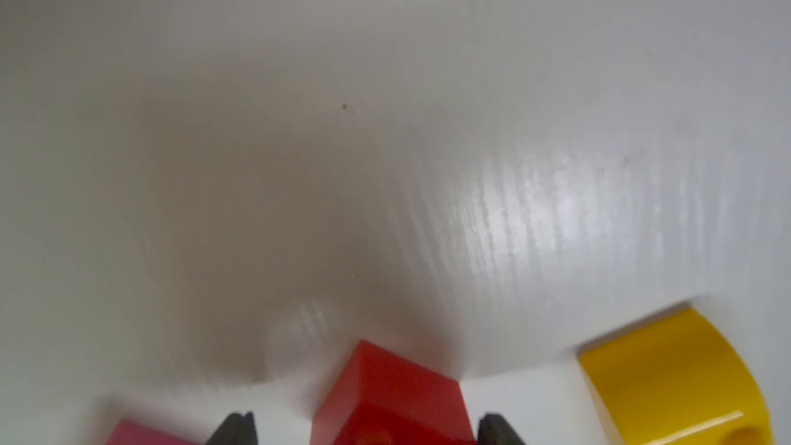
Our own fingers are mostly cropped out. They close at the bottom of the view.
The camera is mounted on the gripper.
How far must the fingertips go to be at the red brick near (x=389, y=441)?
0.6 inches

